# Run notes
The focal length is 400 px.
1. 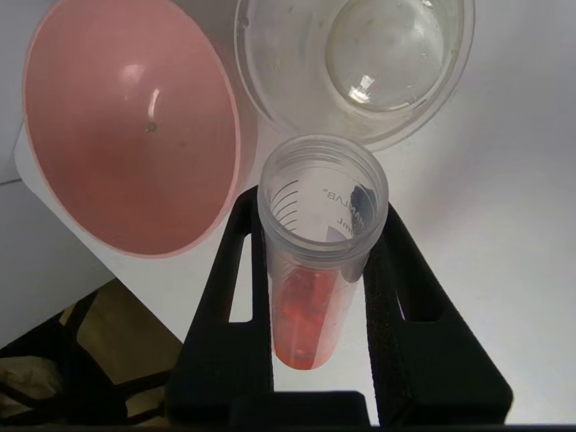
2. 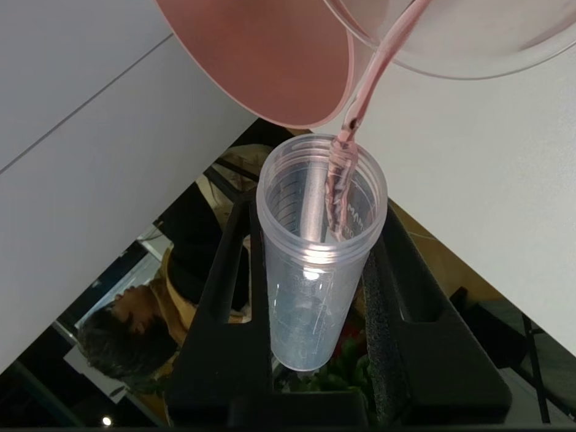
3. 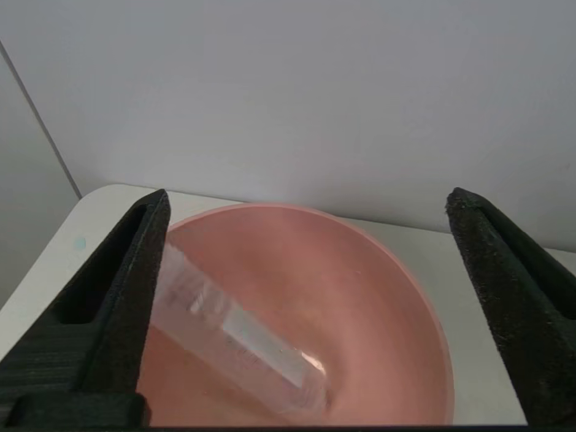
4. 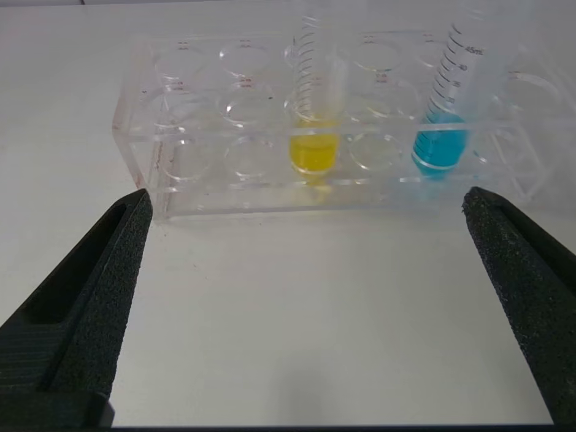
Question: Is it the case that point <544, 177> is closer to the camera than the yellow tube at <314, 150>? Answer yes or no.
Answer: no

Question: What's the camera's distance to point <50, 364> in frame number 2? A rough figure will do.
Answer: 2244 millimetres

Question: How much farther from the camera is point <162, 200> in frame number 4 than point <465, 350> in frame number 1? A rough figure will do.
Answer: 182 millimetres

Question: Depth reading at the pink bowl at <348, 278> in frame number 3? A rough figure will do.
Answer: 212 millimetres

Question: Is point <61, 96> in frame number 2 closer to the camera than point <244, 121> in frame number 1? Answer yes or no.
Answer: no

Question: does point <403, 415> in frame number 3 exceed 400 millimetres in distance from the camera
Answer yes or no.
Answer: no

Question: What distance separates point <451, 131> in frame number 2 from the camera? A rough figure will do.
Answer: 272 millimetres

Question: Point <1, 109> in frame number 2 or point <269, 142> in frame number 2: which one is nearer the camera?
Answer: point <1, 109> in frame number 2

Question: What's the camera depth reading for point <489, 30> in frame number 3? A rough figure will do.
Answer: 188 millimetres

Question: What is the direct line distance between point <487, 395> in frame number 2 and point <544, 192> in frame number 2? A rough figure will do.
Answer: 238 millimetres

